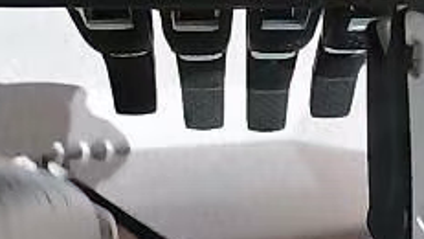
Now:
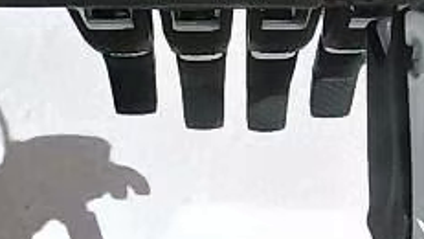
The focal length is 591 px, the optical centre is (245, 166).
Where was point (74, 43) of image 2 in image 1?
out of view
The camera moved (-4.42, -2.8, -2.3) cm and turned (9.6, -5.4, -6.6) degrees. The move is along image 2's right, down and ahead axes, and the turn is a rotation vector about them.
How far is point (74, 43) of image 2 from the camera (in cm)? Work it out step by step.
In image 1: out of view, so can't triangulate
Depth by eye ≈ 55.6 cm
